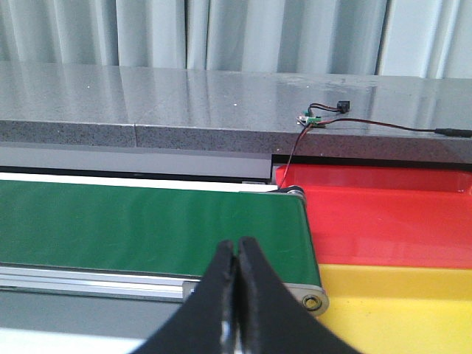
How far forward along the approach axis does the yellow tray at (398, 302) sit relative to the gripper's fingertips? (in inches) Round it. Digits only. 8
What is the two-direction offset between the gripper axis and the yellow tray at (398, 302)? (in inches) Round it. right by 6, down by 7
